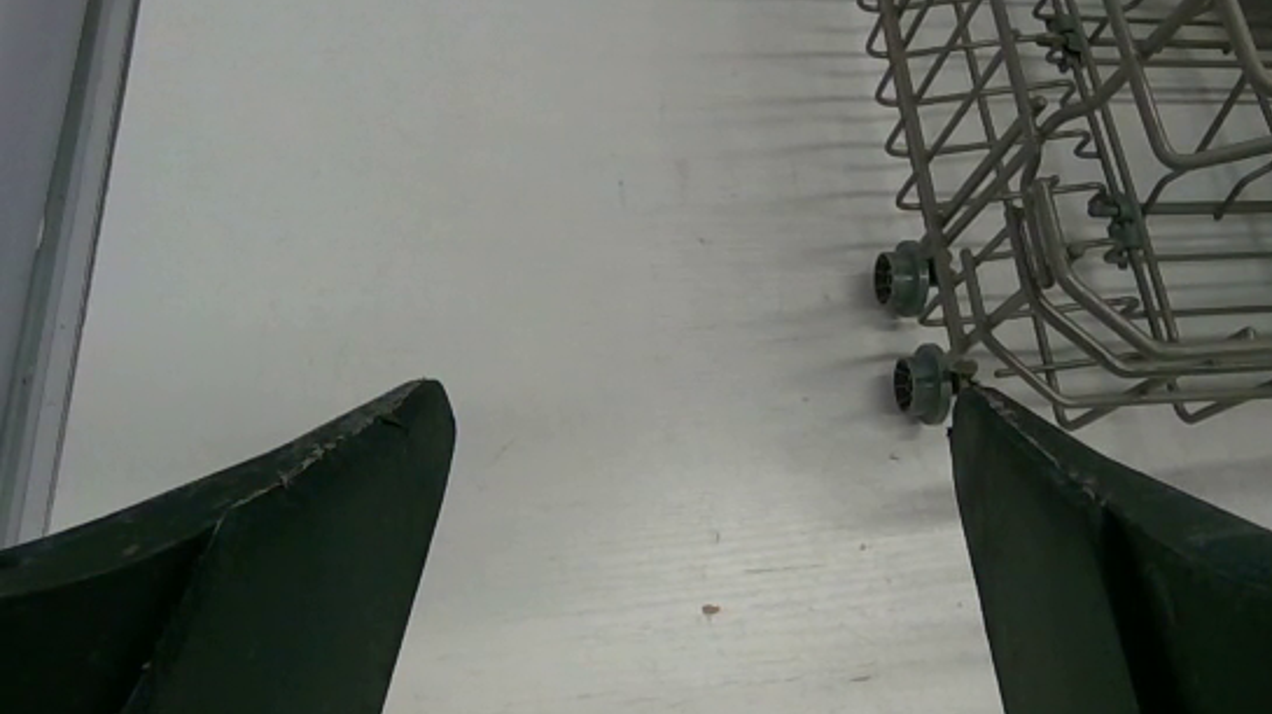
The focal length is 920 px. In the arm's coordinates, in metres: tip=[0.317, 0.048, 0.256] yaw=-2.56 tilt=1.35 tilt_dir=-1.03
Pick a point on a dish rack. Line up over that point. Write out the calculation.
Dish rack: at (1170, 211)
Where the gripper would land: (615, 614)
Gap right in the picture ≈ 0.276 m
Gap up in the picture ≈ 0.205 m
Picture right, in the arm's axes = (cos(yaw), sin(yaw)) = (cos(-2.56), sin(-2.56)) = (-0.836, -0.549)
Picture up, in the arm's axes = (-sin(yaw), cos(yaw)) = (0.549, -0.836)
Move = gap right · picture right + gap up · picture up = 0.276 · (-0.836, -0.549) + 0.205 · (0.549, -0.836) = (-0.118, -0.323) m
New position = tip + move = (0.317, 0.048) + (-0.118, -0.323) = (0.199, -0.275) m
Distance to move = √((-0.118)² + (-0.323)²) = 0.344 m
Already lined up (within 0.02 m)? 0.344 ≥ 0.02, so no
